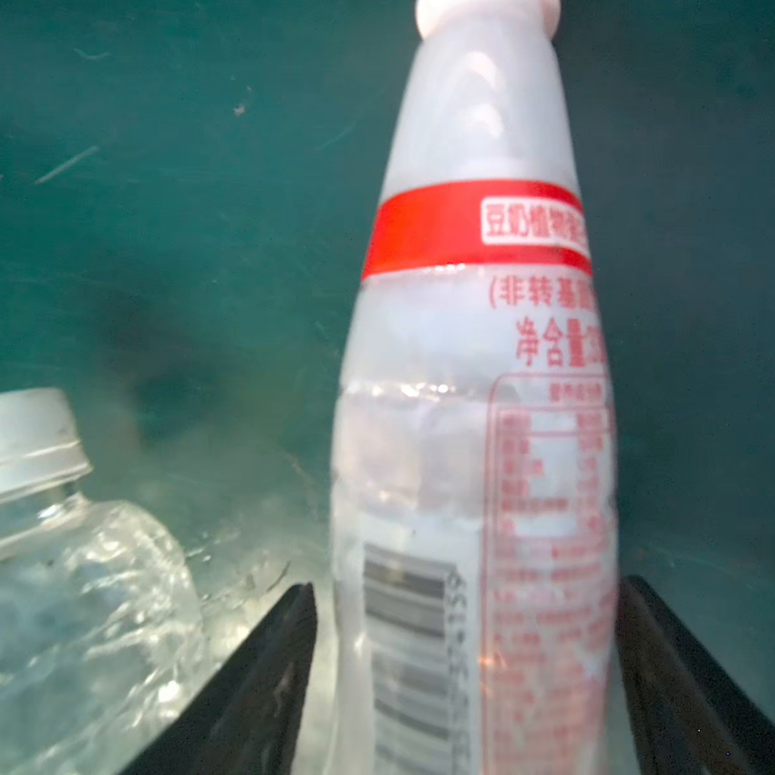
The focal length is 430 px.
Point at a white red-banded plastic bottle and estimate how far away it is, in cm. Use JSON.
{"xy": [471, 402], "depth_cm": 6.5}
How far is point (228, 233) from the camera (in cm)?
12.7
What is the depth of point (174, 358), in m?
0.133
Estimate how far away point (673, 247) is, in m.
0.106
